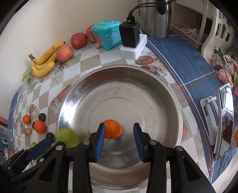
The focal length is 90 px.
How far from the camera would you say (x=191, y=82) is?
16.9cm

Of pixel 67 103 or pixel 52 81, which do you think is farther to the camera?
pixel 52 81

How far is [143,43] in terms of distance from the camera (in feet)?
0.74

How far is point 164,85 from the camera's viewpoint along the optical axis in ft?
0.48

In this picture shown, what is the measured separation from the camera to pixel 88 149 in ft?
0.23

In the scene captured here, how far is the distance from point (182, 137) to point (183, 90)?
0.331 feet

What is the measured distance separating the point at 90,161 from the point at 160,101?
14.7 cm

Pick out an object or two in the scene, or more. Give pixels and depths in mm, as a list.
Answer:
- bowl [170, 95]: 136 mm
- mango [69, 137]: 159 mm
- orange [112, 129]: 131 mm

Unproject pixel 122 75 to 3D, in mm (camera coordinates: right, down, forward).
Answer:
(7, -57, 188)

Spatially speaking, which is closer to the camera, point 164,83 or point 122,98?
point 164,83

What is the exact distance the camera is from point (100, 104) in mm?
189

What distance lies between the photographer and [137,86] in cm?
18.3

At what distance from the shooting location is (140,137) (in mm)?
85

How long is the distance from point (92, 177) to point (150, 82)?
0.667ft

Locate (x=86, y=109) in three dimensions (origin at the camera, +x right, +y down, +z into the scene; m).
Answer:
(-0.070, 0.017, 0.189)

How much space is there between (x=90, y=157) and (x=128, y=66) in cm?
17.0

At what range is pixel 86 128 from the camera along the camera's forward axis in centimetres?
17.4

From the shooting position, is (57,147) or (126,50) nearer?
(57,147)
